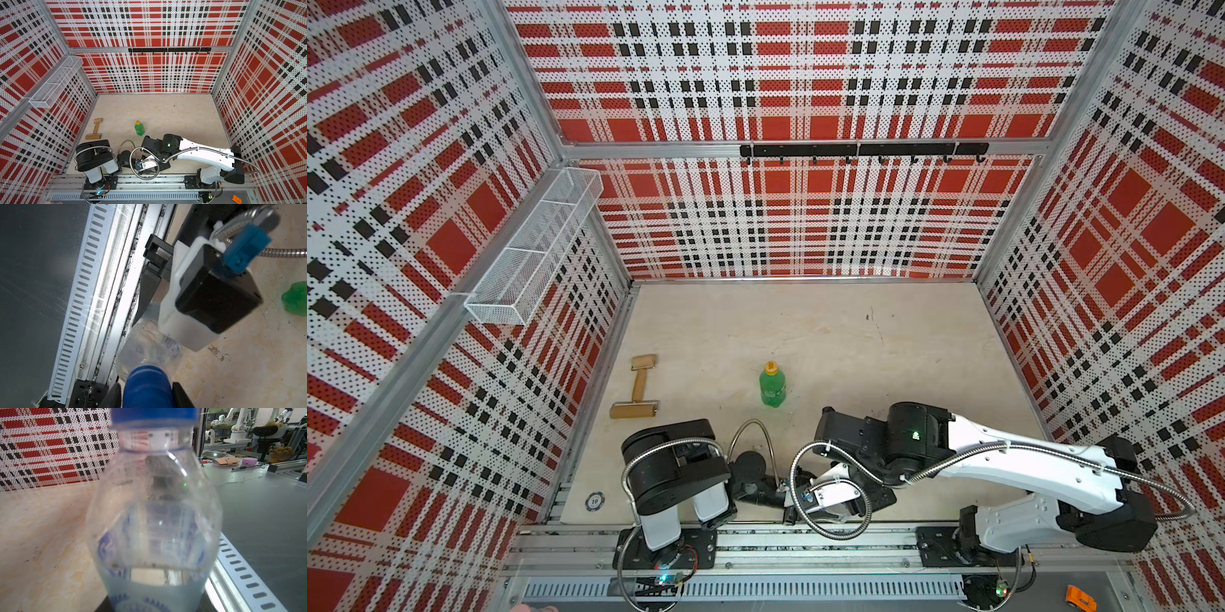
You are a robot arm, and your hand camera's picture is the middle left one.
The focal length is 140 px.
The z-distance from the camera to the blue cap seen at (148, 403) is 8.0 centimetres.
